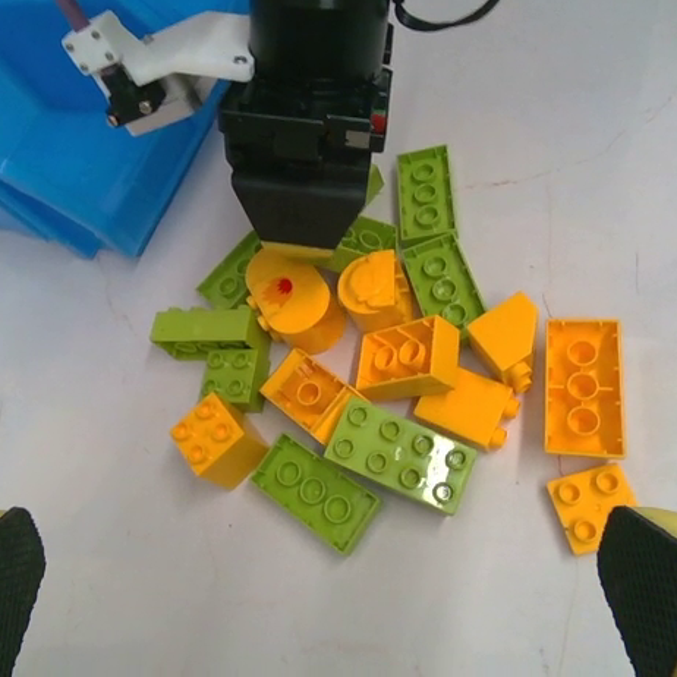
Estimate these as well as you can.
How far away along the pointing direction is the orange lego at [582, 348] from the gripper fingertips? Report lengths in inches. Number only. 6.5
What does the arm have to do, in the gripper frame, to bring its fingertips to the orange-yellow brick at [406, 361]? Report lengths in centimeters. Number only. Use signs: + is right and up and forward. 4.5, -6.6, 17.7
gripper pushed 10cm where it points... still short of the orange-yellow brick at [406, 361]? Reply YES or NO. YES
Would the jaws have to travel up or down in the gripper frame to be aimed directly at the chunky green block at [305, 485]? down
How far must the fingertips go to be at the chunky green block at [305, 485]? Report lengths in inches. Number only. 7.9
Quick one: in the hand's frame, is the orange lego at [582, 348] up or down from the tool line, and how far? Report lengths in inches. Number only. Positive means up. -2.1
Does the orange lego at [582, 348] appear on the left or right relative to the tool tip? right
